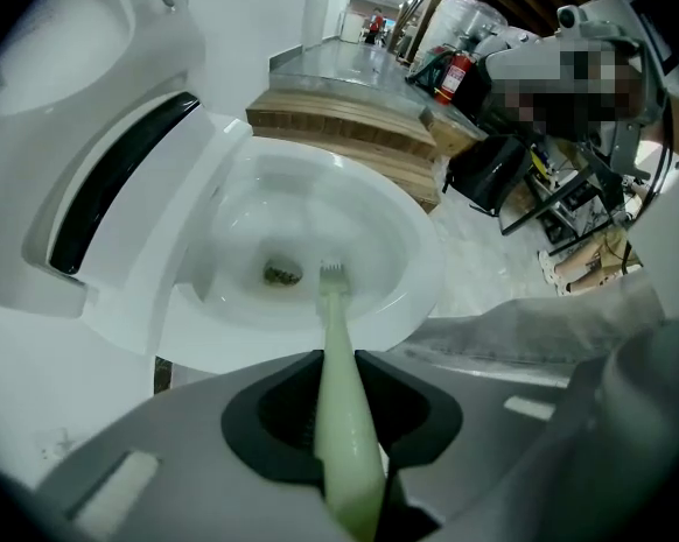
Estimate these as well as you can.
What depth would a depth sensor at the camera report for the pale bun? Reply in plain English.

I can't see the pale bun here.

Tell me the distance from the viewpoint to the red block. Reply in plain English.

I don't see any red block in this image.

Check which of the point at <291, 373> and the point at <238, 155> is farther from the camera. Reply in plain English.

Between the point at <238, 155> and the point at <291, 373>, the one that lies farther from the camera is the point at <238, 155>.

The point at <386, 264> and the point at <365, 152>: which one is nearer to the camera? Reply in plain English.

Between the point at <386, 264> and the point at <365, 152>, the one closer to the camera is the point at <386, 264>.

